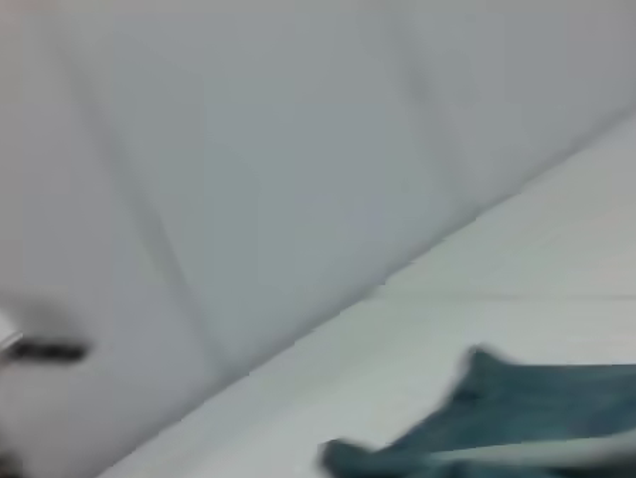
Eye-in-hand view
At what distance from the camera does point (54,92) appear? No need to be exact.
Point (54,92) sits about 36 inches away.
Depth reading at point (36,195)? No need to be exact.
36 inches, roughly.
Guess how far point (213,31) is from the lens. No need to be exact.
Looks like 39 inches.
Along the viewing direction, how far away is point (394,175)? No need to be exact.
About 43 inches.
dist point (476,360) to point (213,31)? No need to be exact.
It comes to 21 inches.
